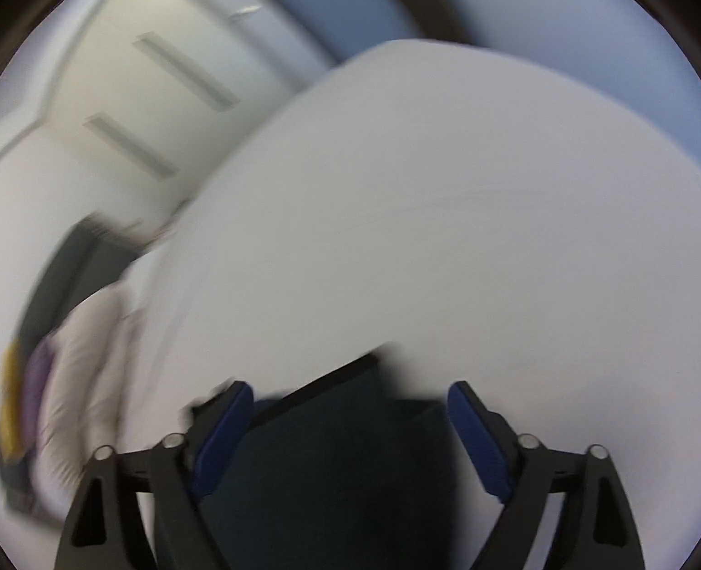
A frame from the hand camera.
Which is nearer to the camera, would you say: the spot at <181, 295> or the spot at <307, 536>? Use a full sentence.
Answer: Out of the spot at <181, 295> and the spot at <307, 536>, closest to the camera is the spot at <307, 536>.
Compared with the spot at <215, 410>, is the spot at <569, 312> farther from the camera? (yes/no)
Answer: yes
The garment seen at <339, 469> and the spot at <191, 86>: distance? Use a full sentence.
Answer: The Euclidean distance from the garment seen at <339, 469> to the spot at <191, 86> measures 234.6 centimetres.
